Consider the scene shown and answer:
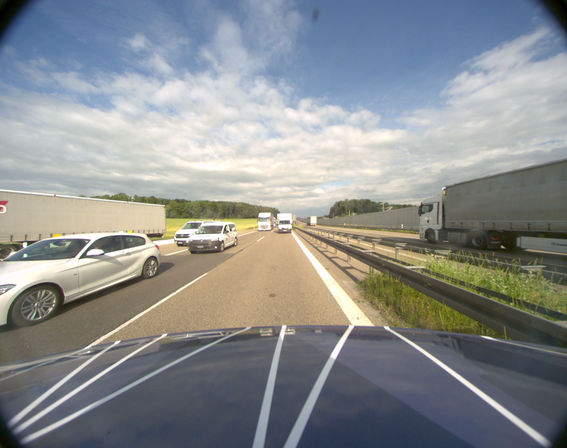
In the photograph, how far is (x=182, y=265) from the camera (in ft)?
27.5

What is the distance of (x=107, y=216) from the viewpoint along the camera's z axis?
17.0 m

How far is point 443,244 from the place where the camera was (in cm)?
1486

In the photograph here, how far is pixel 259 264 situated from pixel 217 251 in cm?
364

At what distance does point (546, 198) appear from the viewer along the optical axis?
8.18 metres

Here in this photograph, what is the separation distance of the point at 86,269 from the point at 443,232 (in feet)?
58.1

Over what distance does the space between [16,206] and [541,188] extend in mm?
27534

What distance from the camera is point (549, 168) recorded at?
8.08 m

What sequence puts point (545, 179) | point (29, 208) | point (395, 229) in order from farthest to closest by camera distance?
point (395, 229) > point (29, 208) > point (545, 179)

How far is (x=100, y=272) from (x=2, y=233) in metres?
14.6

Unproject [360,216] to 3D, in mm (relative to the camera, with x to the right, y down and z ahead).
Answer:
(23850, -2962, 62389)

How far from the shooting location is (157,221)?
2178 cm

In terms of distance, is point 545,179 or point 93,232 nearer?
point 545,179

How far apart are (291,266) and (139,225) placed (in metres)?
19.1

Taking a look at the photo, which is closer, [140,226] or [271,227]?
[140,226]

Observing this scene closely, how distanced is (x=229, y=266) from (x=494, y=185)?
1373cm

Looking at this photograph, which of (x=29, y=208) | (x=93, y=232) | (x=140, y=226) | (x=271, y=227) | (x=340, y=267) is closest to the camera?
(x=340, y=267)

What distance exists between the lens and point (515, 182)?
9.33 meters

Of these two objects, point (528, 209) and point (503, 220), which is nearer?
point (528, 209)

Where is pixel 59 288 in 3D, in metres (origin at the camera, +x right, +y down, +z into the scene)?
(-4.00, 1.11, 3.54)

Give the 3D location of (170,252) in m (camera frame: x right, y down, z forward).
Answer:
(-7.29, 1.69, 12.74)

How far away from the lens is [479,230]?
1095 centimetres

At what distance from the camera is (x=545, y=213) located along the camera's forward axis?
817 centimetres
